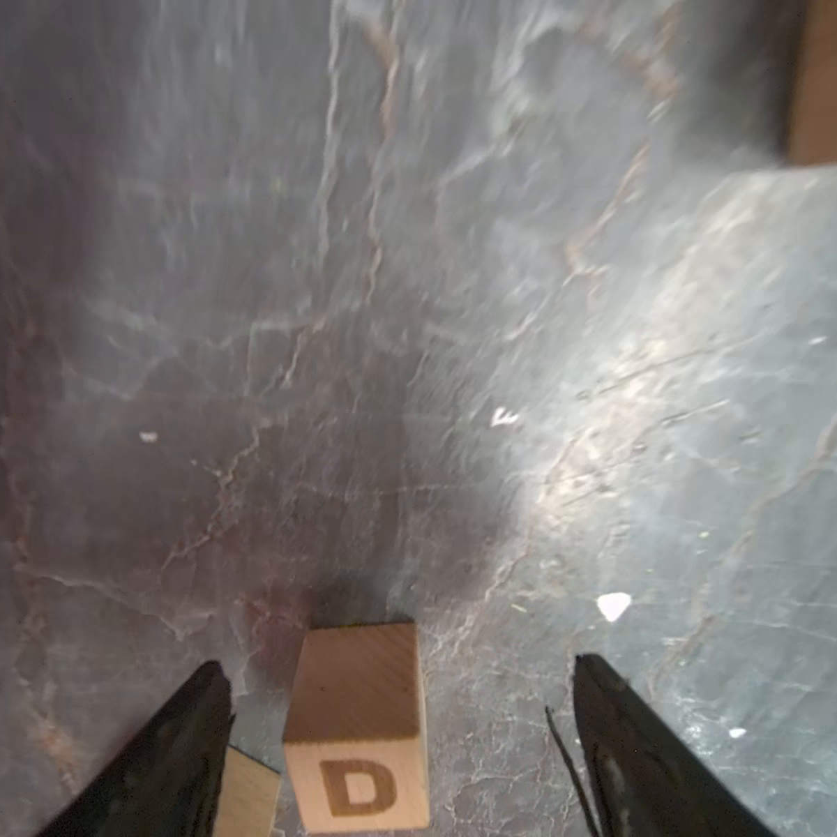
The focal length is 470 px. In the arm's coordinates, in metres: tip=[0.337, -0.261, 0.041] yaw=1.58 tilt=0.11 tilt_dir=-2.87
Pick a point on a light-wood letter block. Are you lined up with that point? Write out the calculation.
Light-wood letter block: at (353, 739)
Spot straight below the gripper: (404, 583)
Offset right in the picture ≈ -0.010 m
Offset up in the picture ≈ -0.015 m
Picture right, in the arm's axes = (cos(yaw), sin(yaw)) = (cos(1.58), sin(1.58)) = (-0.009, 1.000)
Picture up, in the arm's axes = (-sin(yaw), cos(yaw)) = (-1.000, -0.009)
Move = offset right · picture right + offset up · picture up = -0.010 · (-0.009, 1.000) + (-0.015) · (-1.000, -0.009) = (0.015, -0.010) m
New position = tip + move = (0.337, -0.261) + (0.015, -0.010) = (0.352, -0.271) m
Distance to move = √(0.015² + (-0.010)²) = 0.018 m
Lined up (within 0.02 m)? 0.018 < 0.02, so yes
